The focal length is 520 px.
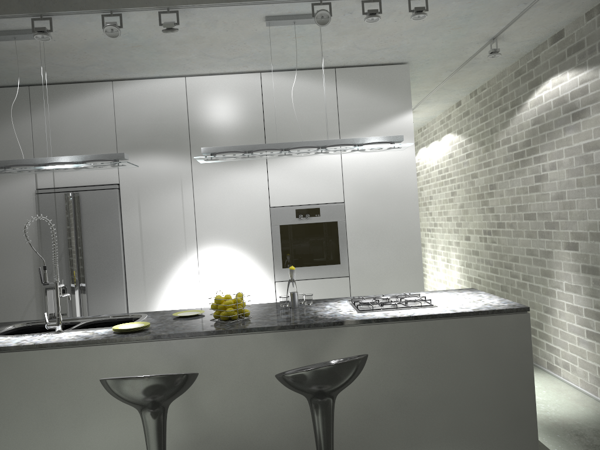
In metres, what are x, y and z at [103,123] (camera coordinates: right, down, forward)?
(-1.82, -0.93, 4.80)

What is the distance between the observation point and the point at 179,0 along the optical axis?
10.9 feet

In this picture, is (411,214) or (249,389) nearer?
(249,389)

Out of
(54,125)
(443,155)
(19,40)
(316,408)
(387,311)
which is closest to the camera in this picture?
(316,408)

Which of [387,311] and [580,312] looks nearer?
[387,311]

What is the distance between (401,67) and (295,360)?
123 inches

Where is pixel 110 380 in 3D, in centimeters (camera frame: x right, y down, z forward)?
(-85, 69, 232)

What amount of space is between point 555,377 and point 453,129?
3.56m

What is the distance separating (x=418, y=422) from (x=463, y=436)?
0.28 metres

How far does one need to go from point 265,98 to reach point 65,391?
120 inches

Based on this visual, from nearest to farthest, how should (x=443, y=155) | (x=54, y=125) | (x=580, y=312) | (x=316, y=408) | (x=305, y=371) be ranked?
1. (x=305, y=371)
2. (x=316, y=408)
3. (x=580, y=312)
4. (x=54, y=125)
5. (x=443, y=155)

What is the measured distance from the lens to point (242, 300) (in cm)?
331

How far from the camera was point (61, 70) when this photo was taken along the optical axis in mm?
4460

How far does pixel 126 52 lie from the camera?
4.13 m

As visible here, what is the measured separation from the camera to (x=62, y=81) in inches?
188

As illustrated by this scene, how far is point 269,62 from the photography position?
4626 mm

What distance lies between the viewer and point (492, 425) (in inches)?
118

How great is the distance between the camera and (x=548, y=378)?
15.4 ft

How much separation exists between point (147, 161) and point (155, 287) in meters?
1.17

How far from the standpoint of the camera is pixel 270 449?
2.96 metres

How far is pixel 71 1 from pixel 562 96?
12.5 feet

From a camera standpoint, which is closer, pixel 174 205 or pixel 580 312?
pixel 580 312

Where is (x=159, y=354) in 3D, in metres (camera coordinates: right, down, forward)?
(-0.79, 0.73, 2.94)
